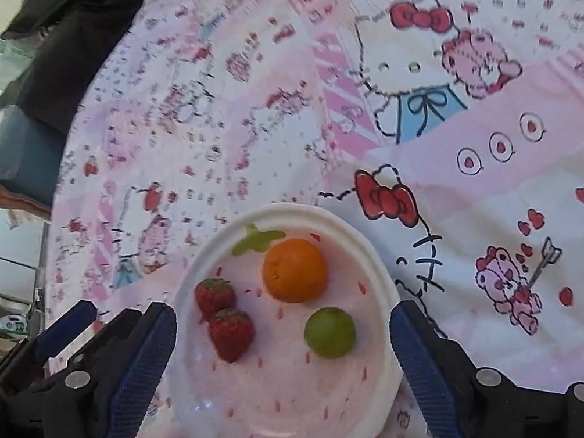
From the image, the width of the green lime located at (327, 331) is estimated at 3.1 cm.
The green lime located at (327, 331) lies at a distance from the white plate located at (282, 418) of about 8.2 cm.
